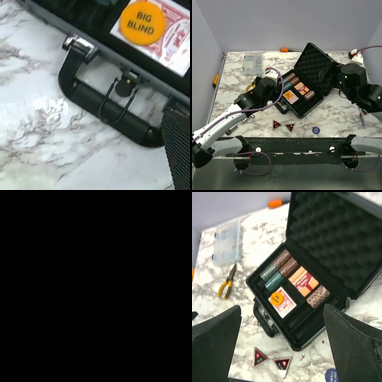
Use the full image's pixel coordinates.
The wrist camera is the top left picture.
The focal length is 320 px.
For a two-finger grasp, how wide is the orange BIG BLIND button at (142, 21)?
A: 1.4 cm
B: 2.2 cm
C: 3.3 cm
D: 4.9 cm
D
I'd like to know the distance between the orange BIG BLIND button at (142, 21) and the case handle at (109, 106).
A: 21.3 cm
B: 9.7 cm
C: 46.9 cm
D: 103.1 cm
B
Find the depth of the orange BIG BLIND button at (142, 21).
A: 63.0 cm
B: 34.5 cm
B
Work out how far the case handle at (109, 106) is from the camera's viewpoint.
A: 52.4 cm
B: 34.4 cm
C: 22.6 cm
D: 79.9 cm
B
